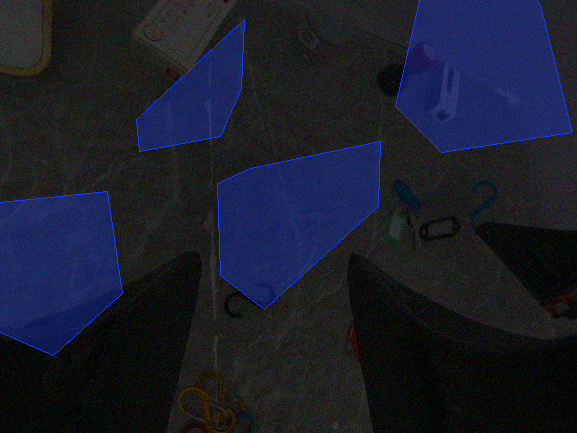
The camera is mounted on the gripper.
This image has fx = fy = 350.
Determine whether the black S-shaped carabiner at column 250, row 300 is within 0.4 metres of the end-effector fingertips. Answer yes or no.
yes
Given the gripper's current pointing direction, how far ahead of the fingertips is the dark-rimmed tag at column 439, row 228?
0.210 metres
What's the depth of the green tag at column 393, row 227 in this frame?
0.439 metres
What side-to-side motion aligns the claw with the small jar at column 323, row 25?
0.034 metres right
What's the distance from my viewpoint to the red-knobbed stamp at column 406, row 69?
0.466 metres
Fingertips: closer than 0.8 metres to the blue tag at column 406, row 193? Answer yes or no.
yes
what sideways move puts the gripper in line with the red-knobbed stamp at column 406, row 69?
0.151 metres right
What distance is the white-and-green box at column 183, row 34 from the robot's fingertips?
0.270 metres
